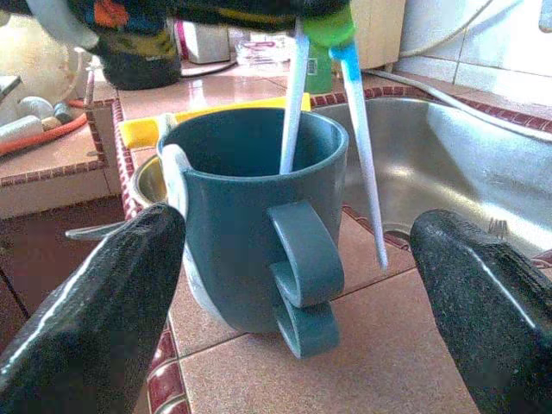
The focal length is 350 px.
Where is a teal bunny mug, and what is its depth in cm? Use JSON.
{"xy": [263, 267], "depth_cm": 13.4}
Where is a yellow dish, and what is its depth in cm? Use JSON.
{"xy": [139, 133], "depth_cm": 23.7}
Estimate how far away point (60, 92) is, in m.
0.909
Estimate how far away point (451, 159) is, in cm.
53.0
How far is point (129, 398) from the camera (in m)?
0.068
